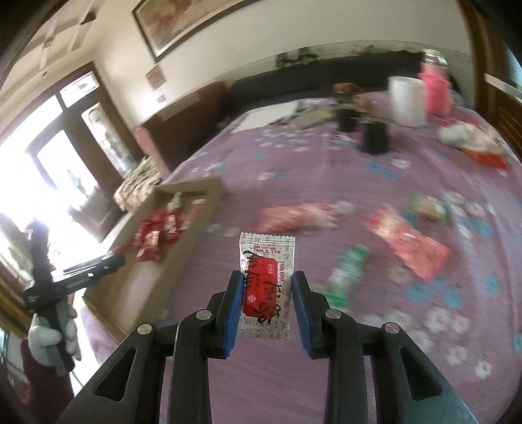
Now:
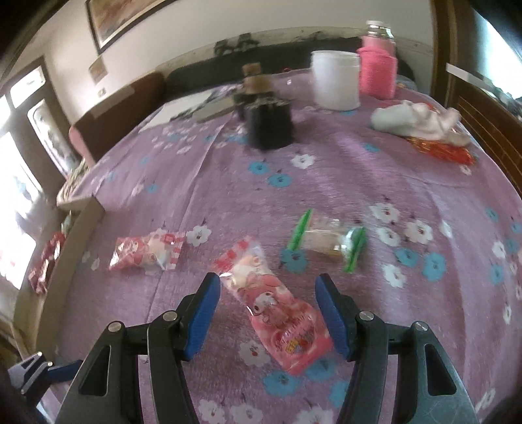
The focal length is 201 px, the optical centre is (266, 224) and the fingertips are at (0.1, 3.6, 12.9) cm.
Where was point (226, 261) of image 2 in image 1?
[375, 218]
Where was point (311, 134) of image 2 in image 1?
[400, 145]
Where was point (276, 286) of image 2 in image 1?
[410, 229]
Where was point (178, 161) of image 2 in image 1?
[301, 157]
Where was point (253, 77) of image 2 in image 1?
[364, 99]
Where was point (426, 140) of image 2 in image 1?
[475, 151]
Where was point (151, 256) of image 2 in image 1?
[313, 219]
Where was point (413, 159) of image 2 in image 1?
[467, 164]
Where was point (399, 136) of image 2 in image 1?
[457, 148]
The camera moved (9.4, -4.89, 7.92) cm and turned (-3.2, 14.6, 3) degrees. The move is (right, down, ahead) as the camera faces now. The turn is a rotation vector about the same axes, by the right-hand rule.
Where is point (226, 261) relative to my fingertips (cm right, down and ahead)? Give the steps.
Same point in image 1: (375, 218)
Lens distortion: too large to triangulate
Depth ≈ 14.0 cm
Right of the camera = (x − centre x) × depth ÷ focal length = (226 − 266) × 14.0 ÷ 201 = -2.8 cm
Down from the camera = (y − centre y) × depth ÷ focal length = (261 − 224) × 14.0 ÷ 201 = 2.6 cm
Offset = (right, down, depth) − fingertips = (-2.8, 2.6, 14.0) − (0.1, 3.6, 12.9) = (-2.9, -1.0, 1.1) cm
Between the fingers? maybe
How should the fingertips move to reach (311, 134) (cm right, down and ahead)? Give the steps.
Same point in image 1: (400, 145)
Lens distortion: too large to triangulate
Depth ≈ 23.4 cm
Right of the camera ≈ 5.7 cm
Down from the camera ≈ -11.5 cm
Offset = (right, down, depth) − fingertips = (5.7, -11.5, 23.4) − (0.1, 3.6, 12.9) = (5.6, -15.1, 10.5) cm
Between the fingers? no
